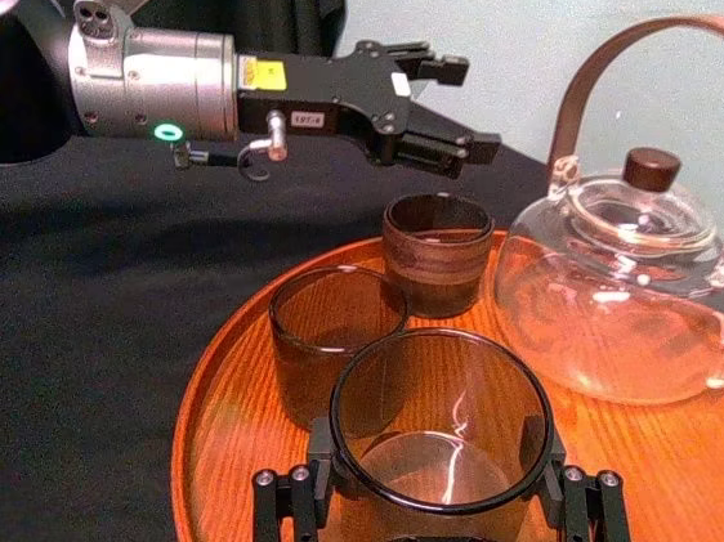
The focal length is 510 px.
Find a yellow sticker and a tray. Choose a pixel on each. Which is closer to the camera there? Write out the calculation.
Yellow sticker: pixel (259, 74), depth ≈ 28.5 cm
Tray: pixel (723, 467), depth ≈ 24.6 cm
Comparison: 24.6 < 28.5
Answer: tray
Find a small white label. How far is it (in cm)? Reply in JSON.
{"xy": [302, 119], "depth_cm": 29.3}
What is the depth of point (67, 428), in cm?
24.8
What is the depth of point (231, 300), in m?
0.339
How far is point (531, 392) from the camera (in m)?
0.174
